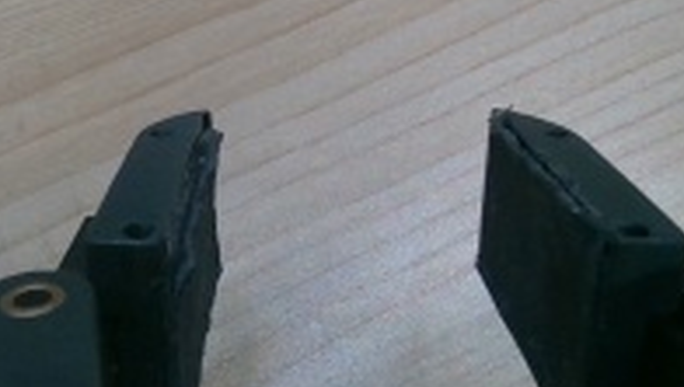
the point at 239,346 distance from viewpoint (cm): 13.6
the point at 298,99 distance from viewpoint (cm): 15.8
the point at 242,43 distance from viewpoint (cm): 16.2
the point at 462,33 distance from viewpoint (cm): 16.8
the point at 239,144 distance from viewpoint (cm): 15.2
